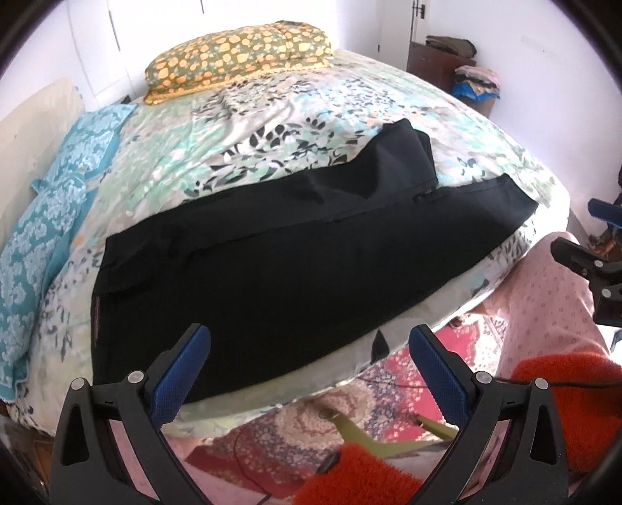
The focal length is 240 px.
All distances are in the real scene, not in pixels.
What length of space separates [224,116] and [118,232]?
0.50 m

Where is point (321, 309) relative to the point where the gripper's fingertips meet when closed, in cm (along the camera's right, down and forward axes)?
(1.8, 3.2, 16.9)

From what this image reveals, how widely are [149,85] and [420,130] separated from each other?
1115mm

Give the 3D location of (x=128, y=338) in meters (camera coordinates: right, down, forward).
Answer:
(-0.276, 0.126, 0.278)

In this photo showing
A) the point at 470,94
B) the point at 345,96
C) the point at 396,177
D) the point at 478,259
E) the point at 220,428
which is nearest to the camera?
the point at 220,428

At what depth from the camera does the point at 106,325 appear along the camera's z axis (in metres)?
0.29

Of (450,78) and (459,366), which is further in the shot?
(450,78)

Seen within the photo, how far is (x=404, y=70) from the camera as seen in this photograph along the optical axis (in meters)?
2.09

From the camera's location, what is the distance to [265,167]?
0.49 m

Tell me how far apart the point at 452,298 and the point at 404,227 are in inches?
5.29

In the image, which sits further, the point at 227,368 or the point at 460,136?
the point at 460,136

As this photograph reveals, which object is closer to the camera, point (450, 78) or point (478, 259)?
point (478, 259)

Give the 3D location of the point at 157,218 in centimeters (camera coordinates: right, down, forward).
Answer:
(-30.5, -7.9, 41.3)

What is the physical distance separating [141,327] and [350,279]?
12.58 inches

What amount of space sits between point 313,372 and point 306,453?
49.4 cm

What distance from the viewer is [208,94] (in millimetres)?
846

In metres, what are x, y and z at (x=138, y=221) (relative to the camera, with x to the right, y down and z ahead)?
(-0.376, -0.080, 0.434)

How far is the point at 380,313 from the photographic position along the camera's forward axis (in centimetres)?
29.1

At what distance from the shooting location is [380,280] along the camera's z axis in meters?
0.32

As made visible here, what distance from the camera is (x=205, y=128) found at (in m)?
0.63

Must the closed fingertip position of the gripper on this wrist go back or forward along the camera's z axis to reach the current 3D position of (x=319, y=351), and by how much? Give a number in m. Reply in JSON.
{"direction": "forward", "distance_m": 0.142}

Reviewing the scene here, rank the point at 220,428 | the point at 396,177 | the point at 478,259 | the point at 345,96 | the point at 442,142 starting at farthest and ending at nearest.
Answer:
the point at 345,96 > the point at 442,142 > the point at 396,177 > the point at 478,259 > the point at 220,428

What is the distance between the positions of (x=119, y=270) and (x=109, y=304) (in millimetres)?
63

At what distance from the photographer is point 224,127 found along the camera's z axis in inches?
23.96

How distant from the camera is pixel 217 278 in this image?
1.069 feet

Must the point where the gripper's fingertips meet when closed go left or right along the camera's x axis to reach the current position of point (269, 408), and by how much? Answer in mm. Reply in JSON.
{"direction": "left", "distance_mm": 45}

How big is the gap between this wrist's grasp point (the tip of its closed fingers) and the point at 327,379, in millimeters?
173
